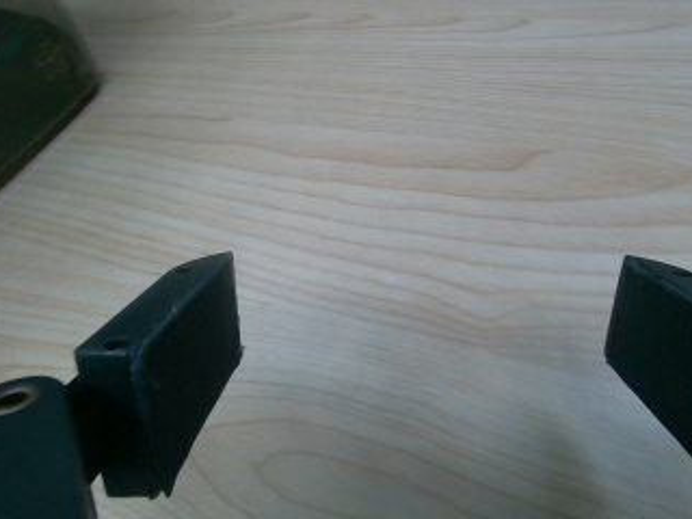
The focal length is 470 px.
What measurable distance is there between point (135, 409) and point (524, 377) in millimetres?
95

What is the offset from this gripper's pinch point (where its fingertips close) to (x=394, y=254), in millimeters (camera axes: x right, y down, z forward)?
(0, -8, 41)

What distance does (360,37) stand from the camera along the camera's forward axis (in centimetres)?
23.9

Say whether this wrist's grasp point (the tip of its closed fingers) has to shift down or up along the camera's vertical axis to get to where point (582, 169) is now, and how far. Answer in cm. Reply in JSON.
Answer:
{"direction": "up", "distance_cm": 3.8}

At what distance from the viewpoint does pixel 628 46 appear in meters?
0.20

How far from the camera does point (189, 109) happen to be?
224mm

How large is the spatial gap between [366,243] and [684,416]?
10.2 cm

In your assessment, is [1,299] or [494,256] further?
[1,299]

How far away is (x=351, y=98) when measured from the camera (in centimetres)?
20.8

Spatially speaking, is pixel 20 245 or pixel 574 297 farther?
pixel 20 245

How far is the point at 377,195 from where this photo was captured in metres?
0.17

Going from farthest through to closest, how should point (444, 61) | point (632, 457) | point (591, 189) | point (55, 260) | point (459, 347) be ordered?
point (444, 61)
point (55, 260)
point (591, 189)
point (459, 347)
point (632, 457)

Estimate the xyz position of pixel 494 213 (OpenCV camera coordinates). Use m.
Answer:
(0.050, -0.016, 0.155)

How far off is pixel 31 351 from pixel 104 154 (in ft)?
0.31

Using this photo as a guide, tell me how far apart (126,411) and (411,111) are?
165mm

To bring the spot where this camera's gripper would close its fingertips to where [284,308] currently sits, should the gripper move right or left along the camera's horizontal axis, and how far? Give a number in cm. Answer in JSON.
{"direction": "left", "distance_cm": 3.5}

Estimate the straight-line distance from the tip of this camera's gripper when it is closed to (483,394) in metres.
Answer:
0.04

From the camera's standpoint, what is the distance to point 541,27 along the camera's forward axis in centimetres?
21.9

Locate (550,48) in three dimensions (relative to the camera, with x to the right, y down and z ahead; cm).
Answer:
(9.3, -9.6, 20.7)

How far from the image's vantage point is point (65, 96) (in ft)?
0.75

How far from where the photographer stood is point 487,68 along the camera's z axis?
0.675 feet

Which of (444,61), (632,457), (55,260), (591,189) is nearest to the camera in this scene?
(632,457)

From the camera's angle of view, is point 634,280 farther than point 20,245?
No

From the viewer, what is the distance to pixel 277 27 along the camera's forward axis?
0.26 m

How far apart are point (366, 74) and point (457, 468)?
174 mm

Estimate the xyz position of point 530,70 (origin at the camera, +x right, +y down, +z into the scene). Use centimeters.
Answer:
(8.1, -8.3, 20.0)

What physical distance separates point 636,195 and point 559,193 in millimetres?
25
